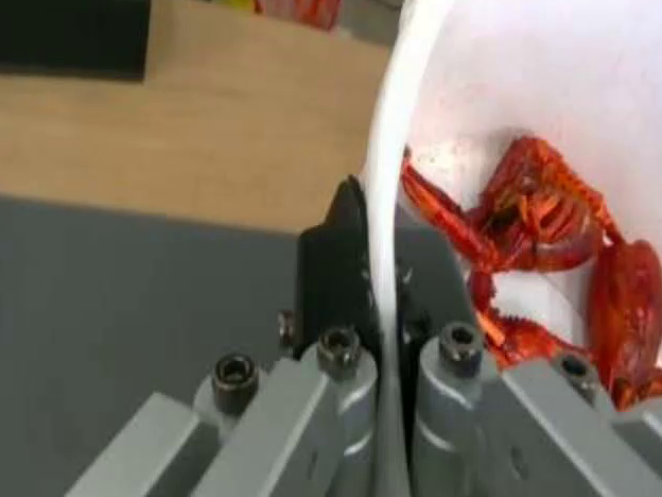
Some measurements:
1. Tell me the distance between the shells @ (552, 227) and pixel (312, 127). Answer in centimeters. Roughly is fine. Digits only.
43
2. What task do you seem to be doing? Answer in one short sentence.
I seem to be gripping the rim of a white container of red shellfish pieces, perhaps to move or empty it.
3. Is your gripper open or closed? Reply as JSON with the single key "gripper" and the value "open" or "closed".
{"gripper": "closed"}
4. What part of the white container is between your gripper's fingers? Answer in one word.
Rim
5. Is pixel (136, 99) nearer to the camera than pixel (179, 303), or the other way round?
pixel (179, 303)
